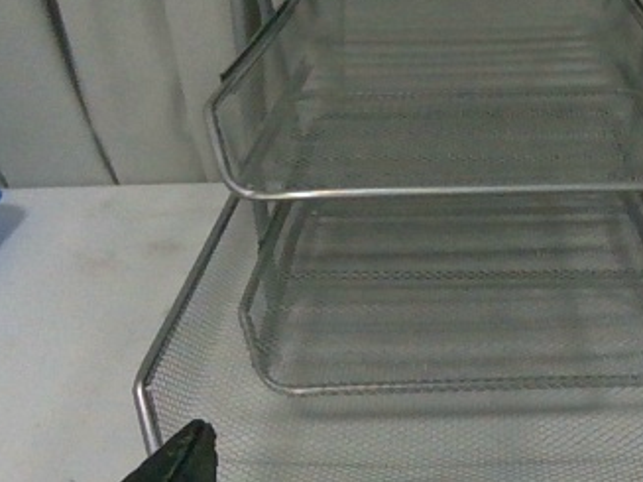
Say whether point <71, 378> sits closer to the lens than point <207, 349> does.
No.
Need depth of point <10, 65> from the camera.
Point <10, 65> sits about 28.5 inches away.
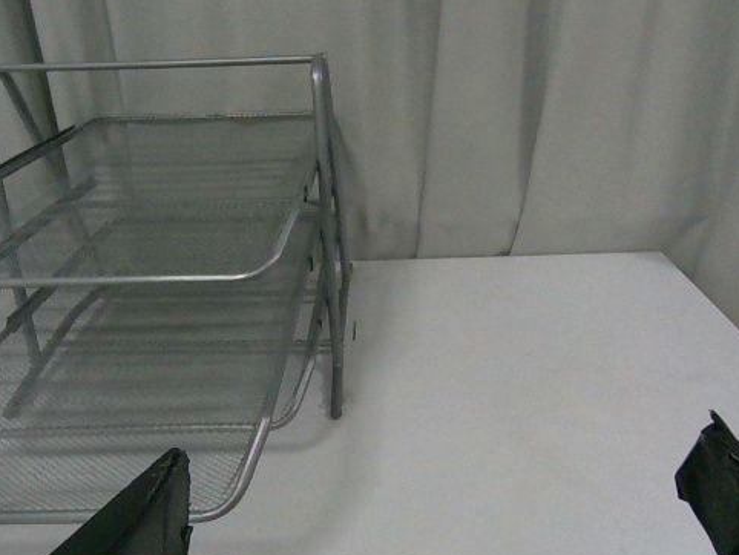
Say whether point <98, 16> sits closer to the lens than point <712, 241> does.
Yes.
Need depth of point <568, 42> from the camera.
Point <568, 42> sits about 24.3 inches away.
